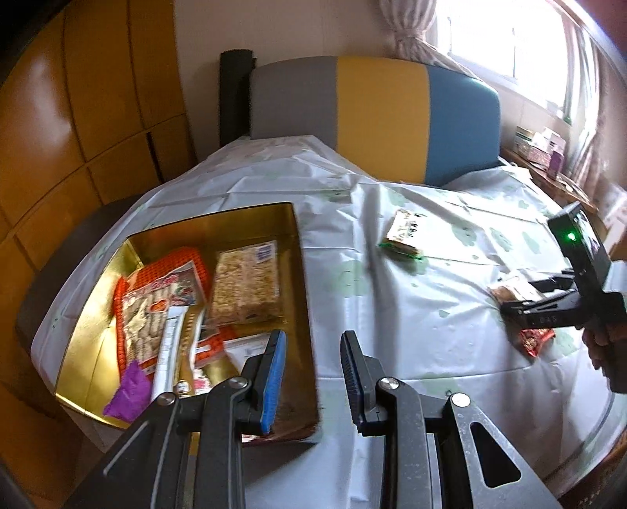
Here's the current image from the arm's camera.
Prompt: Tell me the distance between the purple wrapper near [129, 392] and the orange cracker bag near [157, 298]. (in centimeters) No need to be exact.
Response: 15 cm.

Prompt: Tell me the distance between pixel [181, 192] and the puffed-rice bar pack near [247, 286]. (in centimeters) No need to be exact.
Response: 41 cm.

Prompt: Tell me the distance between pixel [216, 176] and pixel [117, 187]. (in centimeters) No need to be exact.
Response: 60 cm.

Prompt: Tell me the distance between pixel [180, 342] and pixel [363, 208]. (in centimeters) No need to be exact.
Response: 31 cm.

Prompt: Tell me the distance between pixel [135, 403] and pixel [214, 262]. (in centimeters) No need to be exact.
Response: 21 cm.

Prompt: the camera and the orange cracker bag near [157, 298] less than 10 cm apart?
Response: No.

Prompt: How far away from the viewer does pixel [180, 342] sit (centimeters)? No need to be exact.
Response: 18 cm.

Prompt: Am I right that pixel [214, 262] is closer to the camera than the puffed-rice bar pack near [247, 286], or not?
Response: No.

